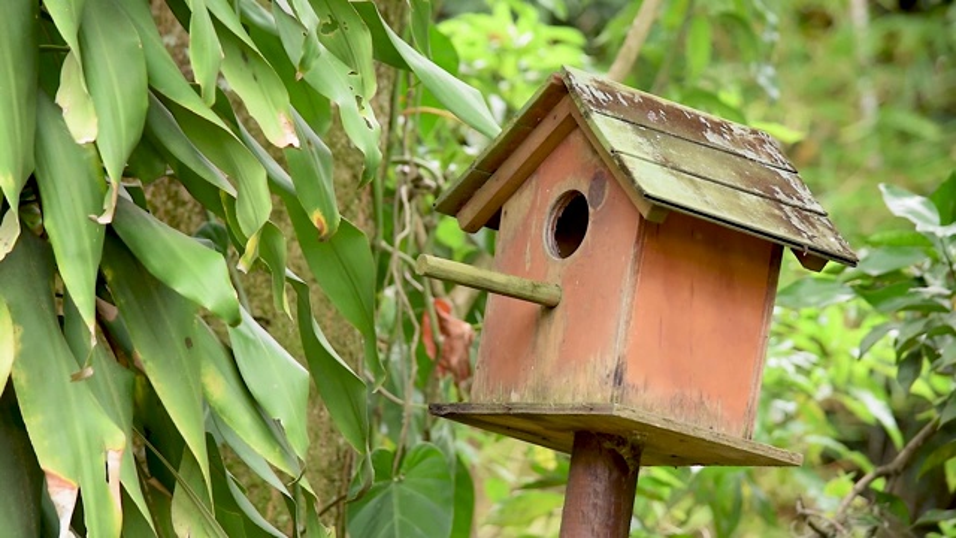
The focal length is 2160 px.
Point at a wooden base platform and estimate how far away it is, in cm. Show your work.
Pixel: (614, 422)
Edge pixels: (429, 407), (802, 458)
Span in the image = √((802 − 429)² + (458 − 407)²) = 376 px
Actual span ≈ 23.3 cm
Distance = focal length × actual span ÷ span in the image = 2160 × 23.3 ÷ 376 = 133.9 cm
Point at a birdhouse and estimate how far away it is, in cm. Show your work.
Pixel: (634, 272)
Edge pixels: (619, 84), (643, 464)
Span in the image = √((643 − 619)² + (464 − 84)²) = 381 px
Actual span ≈ 23.9 cm
Distance = focal length × actual span ÷ span in the image = 2160 × 23.9 ÷ 381 = 135.5 cm
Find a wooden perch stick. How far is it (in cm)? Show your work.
Pixel: (489, 280)
Edge pixels: (416, 263), (560, 298)
Span in the image = √((560 − 416)² + (298 − 263)²) = 148 px
Actual span ≈ 9.0 cm
Distance = focal length × actual span ÷ span in the image = 2160 × 9.0 ÷ 148 = 131.4 cm
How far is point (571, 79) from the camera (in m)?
1.359
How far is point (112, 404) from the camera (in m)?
1.157
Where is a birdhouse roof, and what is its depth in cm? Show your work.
Pixel: (659, 166)
Edge pixels: (501, 133), (856, 259)
Span in the image = √((856 − 501)² + (259 − 133)²) = 377 px
Actual span ≈ 23.8 cm
Distance = focal length × actual span ÷ span in the image = 2160 × 23.8 ÷ 377 = 136.4 cm
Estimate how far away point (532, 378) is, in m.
1.361
